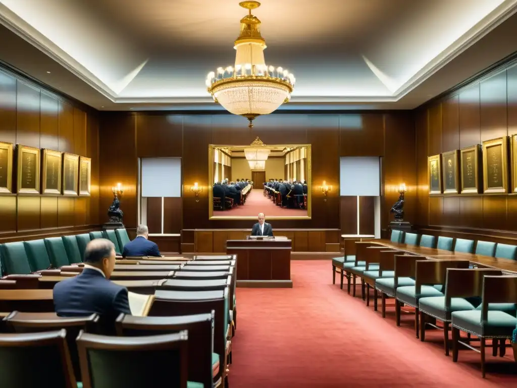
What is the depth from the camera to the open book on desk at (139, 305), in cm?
268.8
